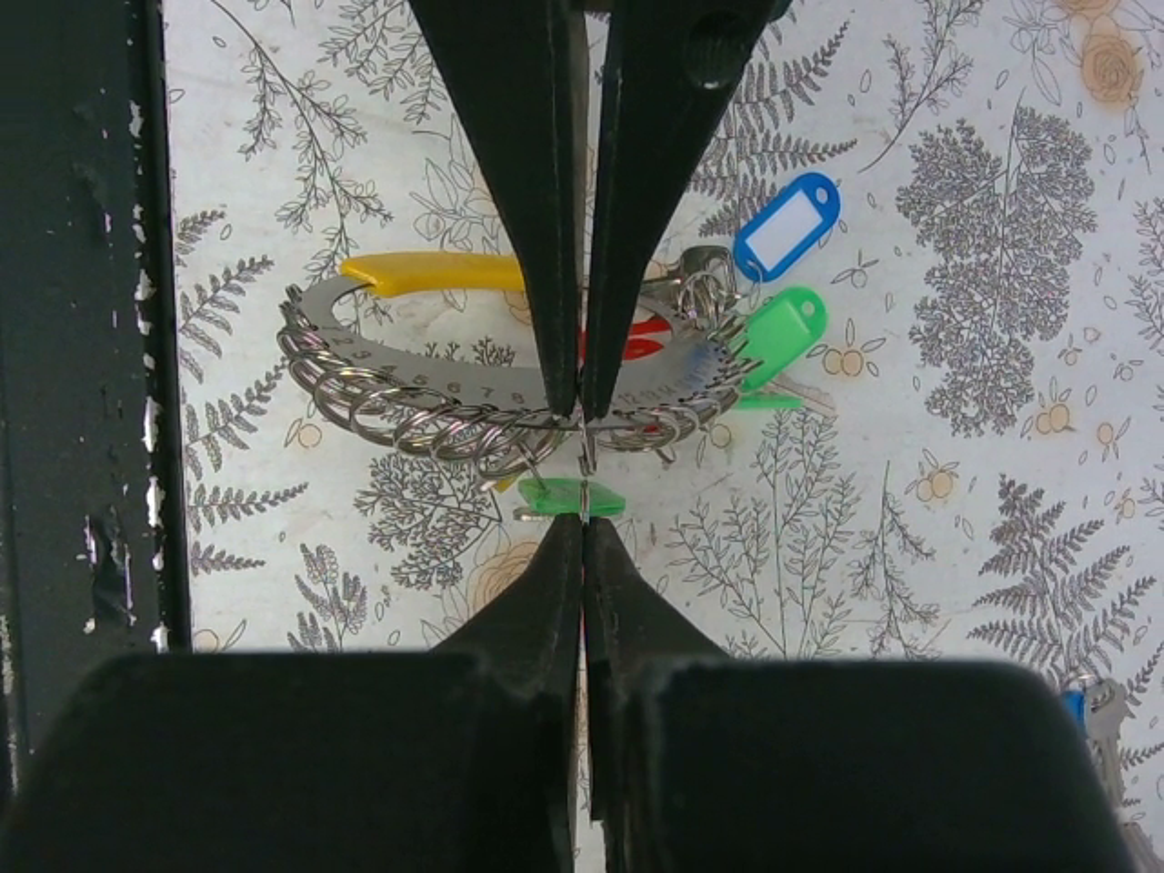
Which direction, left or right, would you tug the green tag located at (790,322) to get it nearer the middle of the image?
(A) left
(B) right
(A)
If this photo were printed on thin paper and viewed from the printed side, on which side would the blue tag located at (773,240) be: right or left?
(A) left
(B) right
(B)
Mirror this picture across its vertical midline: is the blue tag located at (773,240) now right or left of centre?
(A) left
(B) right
(A)
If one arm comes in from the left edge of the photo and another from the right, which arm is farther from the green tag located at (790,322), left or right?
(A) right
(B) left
(B)
